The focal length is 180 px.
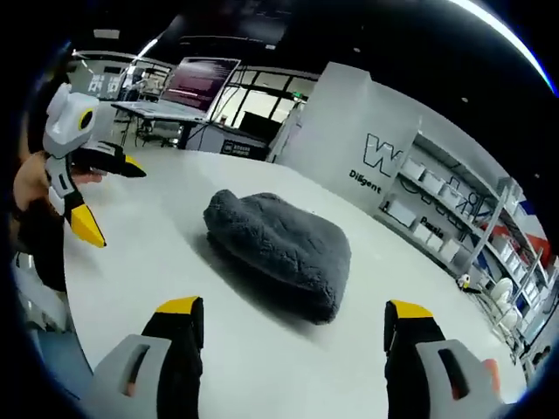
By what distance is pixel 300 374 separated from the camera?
0.13 m

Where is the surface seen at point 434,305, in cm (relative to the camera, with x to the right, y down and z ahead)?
(42.2, 25.5, 36.6)

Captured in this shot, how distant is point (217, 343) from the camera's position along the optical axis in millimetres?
126

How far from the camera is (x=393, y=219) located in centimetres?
203.4

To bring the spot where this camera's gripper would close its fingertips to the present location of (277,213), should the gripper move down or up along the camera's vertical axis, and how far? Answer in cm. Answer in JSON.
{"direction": "up", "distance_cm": 6.1}

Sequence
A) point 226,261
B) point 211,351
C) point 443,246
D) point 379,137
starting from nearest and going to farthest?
1. point 211,351
2. point 226,261
3. point 443,246
4. point 379,137

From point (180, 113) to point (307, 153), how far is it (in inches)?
99.48

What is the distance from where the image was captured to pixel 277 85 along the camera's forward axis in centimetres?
344.3

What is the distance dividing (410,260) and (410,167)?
1.76 m

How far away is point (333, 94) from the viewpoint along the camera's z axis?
2.39 metres

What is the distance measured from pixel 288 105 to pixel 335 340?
4111 mm

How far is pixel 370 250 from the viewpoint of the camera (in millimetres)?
518

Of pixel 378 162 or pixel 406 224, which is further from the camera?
pixel 378 162

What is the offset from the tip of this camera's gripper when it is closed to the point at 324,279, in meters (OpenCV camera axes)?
(0.024, 0.006, 0.045)

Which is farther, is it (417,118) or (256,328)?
(417,118)

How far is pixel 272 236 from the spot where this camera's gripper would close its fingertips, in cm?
8.2

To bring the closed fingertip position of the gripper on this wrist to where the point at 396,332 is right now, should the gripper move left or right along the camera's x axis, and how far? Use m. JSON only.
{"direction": "right", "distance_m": 0.044}

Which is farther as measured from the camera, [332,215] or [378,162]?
[378,162]

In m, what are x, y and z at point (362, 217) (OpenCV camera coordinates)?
(0.372, 0.002, 0.889)

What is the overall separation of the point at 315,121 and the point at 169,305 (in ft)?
9.83

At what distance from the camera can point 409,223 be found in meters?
2.07

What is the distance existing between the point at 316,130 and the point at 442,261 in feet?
8.65

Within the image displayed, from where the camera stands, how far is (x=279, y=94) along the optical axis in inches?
136.33

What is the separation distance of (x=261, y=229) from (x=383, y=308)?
26.6 cm

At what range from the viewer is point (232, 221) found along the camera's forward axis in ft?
0.65

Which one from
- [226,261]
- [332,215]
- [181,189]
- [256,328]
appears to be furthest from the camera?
[332,215]

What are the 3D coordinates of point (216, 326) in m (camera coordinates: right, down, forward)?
(-0.067, 0.101, 0.142)
